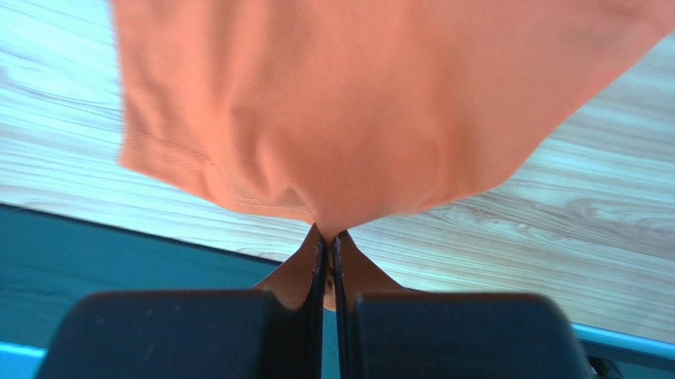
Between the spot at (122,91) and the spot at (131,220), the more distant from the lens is the spot at (131,220).
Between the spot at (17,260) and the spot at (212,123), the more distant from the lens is the spot at (17,260).
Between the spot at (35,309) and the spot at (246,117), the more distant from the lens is the spot at (35,309).
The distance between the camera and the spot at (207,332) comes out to 1.2 inches.
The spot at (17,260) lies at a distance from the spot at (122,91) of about 5.4 inches.
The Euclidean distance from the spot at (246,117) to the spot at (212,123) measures 0.7 inches.
